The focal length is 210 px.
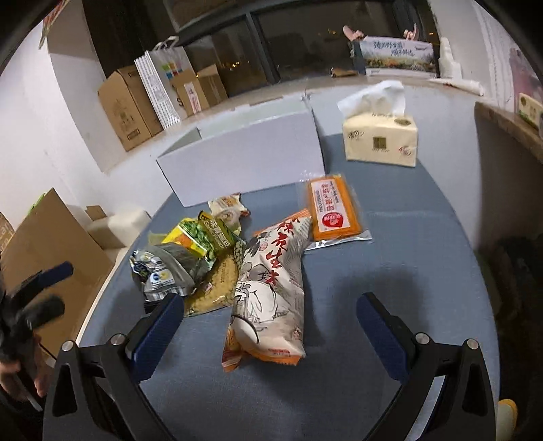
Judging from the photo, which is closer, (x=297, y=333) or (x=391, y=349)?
(x=391, y=349)

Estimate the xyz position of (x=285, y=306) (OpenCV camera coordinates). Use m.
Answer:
(0.013, 0.051, 0.142)

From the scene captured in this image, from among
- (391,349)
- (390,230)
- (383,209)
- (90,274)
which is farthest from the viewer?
(90,274)

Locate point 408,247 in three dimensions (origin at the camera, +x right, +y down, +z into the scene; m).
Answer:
(0.154, 0.014, 0.192)

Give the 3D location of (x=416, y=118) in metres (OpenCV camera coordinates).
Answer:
(0.352, -0.274, 0.340)

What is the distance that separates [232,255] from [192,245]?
0.048 meters

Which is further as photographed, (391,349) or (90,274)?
(90,274)

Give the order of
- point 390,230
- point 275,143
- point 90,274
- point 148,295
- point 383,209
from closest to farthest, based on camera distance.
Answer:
point 148,295
point 390,230
point 383,209
point 275,143
point 90,274

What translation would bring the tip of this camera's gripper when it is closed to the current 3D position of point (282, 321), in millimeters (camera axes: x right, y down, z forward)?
(9, 22, 2)

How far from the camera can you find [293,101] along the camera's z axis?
40.3 cm

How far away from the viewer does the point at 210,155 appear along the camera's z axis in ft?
1.030

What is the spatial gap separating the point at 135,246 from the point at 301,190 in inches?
13.15

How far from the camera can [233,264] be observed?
22.8 cm

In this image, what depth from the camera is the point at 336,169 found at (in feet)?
1.101

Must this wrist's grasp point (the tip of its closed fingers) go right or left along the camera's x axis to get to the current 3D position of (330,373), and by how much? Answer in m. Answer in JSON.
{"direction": "right", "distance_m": 0.049}

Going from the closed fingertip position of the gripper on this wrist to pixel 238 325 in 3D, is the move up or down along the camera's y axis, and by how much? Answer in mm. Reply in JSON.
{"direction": "down", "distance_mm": 28}

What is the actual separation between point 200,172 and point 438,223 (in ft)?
1.224

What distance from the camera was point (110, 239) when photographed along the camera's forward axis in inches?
36.09

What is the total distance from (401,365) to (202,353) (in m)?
0.182

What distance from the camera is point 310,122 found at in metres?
0.263

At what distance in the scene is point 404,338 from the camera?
6.1 centimetres

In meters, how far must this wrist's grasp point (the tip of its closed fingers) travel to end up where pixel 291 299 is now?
0.029

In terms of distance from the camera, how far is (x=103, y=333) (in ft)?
0.728

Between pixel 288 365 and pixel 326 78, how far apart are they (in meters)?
0.771

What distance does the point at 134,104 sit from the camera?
0.615 meters

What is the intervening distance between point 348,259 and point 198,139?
45.6cm

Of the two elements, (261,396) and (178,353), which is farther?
(178,353)
